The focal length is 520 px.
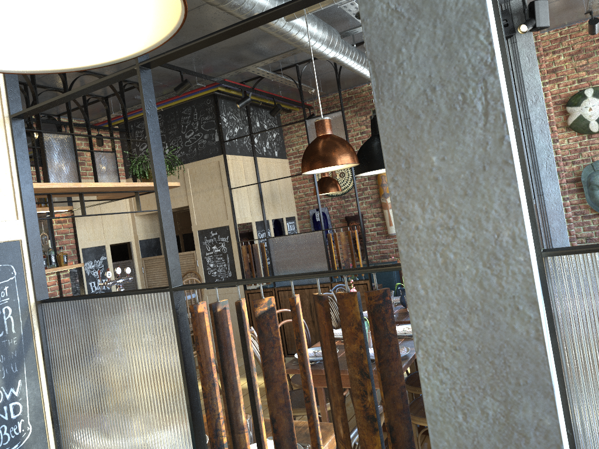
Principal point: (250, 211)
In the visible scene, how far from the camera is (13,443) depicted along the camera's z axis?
1678 millimetres

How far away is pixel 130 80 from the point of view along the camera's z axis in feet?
18.0

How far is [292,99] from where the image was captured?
23.3ft

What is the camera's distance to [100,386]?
1682 mm

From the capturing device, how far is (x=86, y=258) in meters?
6.47

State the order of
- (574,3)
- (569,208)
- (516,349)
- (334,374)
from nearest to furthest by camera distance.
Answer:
1. (516,349)
2. (334,374)
3. (574,3)
4. (569,208)

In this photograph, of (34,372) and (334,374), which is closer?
(334,374)

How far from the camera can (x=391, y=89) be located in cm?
101

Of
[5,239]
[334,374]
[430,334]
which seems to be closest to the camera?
[430,334]

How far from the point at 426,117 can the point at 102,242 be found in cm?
620

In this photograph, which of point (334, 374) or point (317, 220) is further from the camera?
point (317, 220)

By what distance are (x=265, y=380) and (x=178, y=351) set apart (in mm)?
288

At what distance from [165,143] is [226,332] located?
5676 millimetres

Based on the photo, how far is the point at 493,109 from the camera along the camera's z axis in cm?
92

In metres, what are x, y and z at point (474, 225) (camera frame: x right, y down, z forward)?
(0.41, 0.03, 0.94)

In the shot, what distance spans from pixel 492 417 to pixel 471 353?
0.39 ft

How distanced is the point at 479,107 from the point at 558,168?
18.8 ft

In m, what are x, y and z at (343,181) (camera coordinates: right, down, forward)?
(1.33, -0.43, 7.42)

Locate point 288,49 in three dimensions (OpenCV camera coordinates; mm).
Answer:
(383, -1662, 5311)

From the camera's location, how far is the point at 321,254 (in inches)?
228

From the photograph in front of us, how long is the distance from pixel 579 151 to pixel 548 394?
612 cm

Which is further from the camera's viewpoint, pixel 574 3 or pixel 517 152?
pixel 574 3

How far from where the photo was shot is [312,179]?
7.71 m
